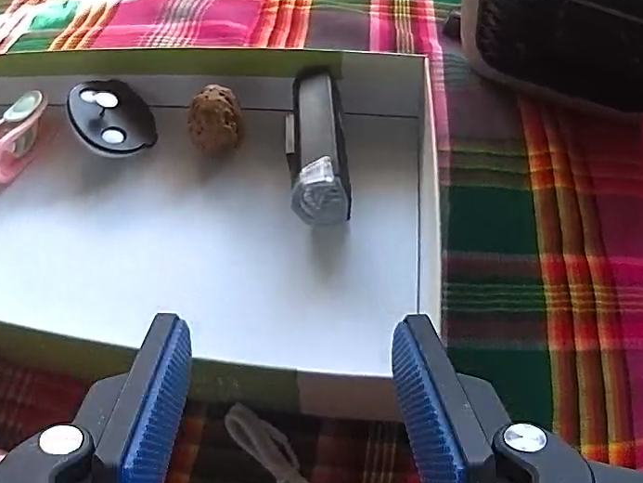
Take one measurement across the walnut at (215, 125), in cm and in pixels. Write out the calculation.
Real size: about 2.9 cm
Endpoints: (215, 84), (215, 155)
Apparent size = 155 - 84 = 71 px
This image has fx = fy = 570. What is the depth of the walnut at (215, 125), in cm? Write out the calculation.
Distance = focal length * real size / apparent size = 570 * 2.9 / 71 = 23.3 cm
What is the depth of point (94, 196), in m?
0.24
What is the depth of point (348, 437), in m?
0.16
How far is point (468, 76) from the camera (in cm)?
27.6
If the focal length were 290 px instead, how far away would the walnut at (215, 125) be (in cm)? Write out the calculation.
Distance = focal length * real size / apparent size = 290 * 2.9 / 71 = 11.8 cm
